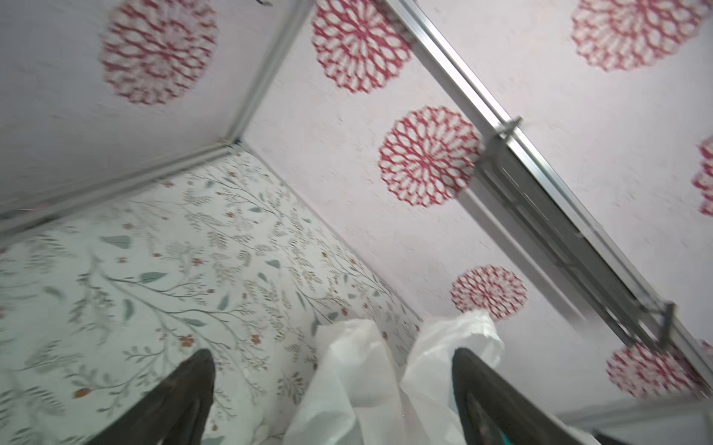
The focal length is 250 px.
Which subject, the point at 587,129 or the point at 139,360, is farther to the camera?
the point at 587,129

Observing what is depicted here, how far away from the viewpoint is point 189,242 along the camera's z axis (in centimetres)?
37.8

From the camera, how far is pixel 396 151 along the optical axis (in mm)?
563

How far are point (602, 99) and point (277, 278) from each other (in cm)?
64.7

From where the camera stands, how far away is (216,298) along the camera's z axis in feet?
1.168

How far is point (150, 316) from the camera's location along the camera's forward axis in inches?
11.55

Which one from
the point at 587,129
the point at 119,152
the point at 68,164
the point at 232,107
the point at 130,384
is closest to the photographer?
the point at 130,384

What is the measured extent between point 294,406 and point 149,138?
0.474 metres

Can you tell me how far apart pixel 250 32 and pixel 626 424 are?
4.078 feet

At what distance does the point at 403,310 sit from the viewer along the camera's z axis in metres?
0.649

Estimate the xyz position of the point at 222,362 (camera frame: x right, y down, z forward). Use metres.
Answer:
(-0.145, 0.168, 0.317)

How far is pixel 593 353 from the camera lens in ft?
2.103

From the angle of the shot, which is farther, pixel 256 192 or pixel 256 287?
pixel 256 192

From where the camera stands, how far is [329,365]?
0.308 metres

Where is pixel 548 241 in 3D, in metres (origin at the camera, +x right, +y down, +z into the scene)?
(0.400, 0.036, 0.466)

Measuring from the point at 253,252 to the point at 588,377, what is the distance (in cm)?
93.2

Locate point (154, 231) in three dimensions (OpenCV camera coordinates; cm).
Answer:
(-25.8, 1.3, 35.3)

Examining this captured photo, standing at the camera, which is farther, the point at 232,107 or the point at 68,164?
the point at 232,107

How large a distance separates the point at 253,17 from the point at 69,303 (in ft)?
1.531

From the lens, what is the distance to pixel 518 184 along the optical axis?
0.422 meters

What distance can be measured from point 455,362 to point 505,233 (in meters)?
0.603

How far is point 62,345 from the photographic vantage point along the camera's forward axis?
9.29 inches

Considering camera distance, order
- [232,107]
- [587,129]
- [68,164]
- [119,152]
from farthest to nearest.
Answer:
[232,107] → [587,129] → [119,152] → [68,164]
